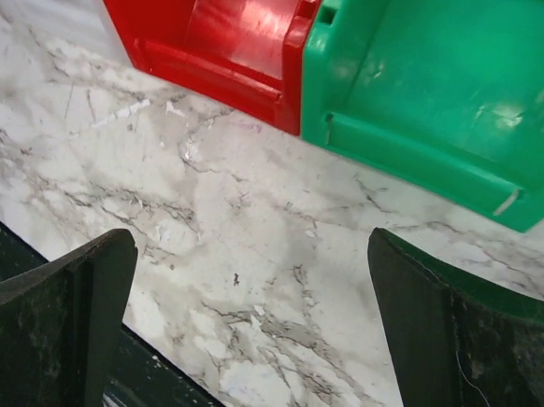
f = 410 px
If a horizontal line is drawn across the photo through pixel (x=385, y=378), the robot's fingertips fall above it.
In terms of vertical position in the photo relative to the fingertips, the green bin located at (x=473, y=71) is further up.
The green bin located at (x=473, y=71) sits 15.8 centimeters from the gripper's fingertips.
